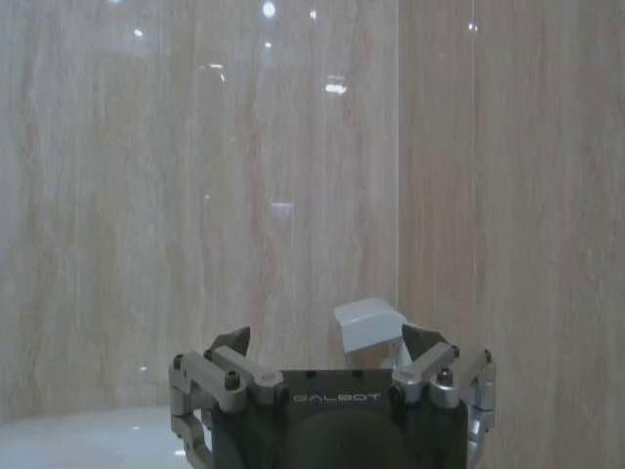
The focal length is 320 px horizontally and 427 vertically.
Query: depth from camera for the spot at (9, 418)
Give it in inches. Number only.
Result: 20.5
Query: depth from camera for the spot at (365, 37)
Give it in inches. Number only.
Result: 25.0
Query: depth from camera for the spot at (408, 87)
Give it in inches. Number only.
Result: 23.3
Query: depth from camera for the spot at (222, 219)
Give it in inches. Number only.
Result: 22.8
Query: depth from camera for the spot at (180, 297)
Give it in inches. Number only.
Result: 22.2
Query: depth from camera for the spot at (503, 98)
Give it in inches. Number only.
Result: 13.8
